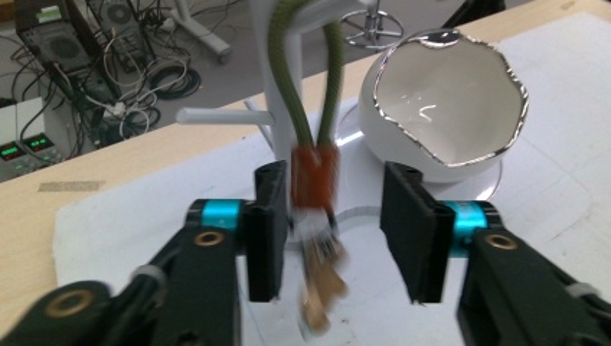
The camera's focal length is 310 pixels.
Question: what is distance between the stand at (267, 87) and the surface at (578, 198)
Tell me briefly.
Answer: About 32.3 centimetres.

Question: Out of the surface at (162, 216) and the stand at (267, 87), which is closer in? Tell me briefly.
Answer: Closer: the stand at (267, 87)

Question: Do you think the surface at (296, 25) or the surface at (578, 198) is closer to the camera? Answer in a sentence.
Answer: The surface at (296, 25) is closer to the camera.

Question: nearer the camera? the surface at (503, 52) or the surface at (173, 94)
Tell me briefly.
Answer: The surface at (503, 52), I think.

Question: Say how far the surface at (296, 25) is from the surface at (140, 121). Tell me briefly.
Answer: Roughly 132.9 centimetres.

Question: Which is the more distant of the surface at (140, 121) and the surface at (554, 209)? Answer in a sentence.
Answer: That would be the surface at (140, 121).

